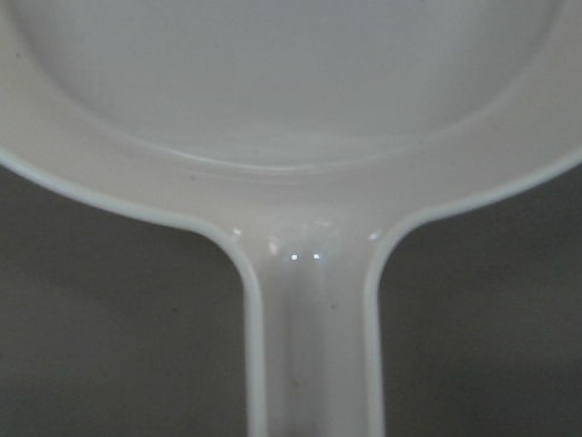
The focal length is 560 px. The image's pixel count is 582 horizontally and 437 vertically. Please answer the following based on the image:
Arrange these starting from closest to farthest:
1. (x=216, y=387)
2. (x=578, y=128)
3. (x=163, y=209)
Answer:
(x=163, y=209), (x=578, y=128), (x=216, y=387)

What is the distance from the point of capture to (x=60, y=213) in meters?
0.191

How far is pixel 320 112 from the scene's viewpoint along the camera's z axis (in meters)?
0.190

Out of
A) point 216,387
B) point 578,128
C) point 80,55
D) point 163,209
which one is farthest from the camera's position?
point 216,387

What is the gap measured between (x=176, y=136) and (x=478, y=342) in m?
0.137

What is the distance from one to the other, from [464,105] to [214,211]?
0.327ft

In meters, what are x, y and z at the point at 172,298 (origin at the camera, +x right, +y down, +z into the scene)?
(-0.042, 0.028, 0.199)

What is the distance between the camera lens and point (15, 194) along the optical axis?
188mm

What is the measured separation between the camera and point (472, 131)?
187mm

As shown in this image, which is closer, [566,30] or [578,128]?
[578,128]

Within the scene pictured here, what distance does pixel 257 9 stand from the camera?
0.188 m

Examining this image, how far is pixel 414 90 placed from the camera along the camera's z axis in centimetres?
19.4

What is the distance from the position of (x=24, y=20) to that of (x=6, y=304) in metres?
0.096

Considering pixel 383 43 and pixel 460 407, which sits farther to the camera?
pixel 460 407

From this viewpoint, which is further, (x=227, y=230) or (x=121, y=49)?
(x=121, y=49)

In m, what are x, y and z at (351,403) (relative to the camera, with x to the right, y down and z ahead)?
(0.014, 0.044, 0.136)

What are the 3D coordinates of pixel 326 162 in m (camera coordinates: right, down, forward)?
(0.012, -0.019, 0.186)

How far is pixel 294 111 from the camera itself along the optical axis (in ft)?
0.620

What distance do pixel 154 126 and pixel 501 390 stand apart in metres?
0.162

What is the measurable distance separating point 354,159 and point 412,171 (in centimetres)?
2.3

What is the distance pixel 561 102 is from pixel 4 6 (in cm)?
17.5

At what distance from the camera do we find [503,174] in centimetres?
14.9

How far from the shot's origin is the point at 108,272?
195 mm
